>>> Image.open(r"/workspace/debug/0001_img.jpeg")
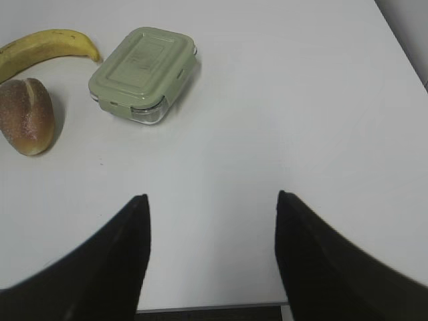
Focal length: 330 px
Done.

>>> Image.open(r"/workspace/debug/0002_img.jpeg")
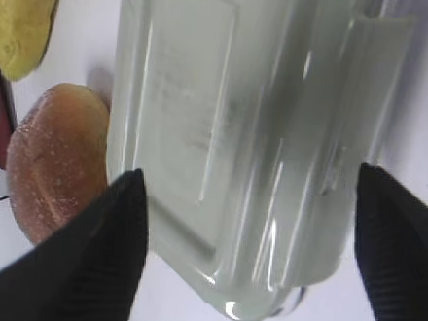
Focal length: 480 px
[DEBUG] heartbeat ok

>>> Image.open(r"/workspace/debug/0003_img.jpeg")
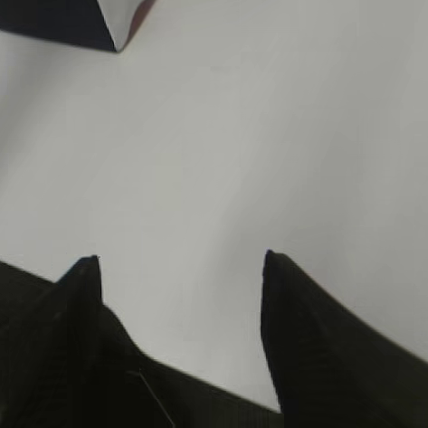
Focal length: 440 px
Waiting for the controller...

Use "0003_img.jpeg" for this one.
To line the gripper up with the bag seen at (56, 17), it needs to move 4.0 inches to the left.
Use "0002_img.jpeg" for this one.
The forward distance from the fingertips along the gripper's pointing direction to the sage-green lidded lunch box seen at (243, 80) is 1.2 inches.
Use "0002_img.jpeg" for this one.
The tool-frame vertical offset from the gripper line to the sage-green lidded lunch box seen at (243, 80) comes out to 0.8 inches up.
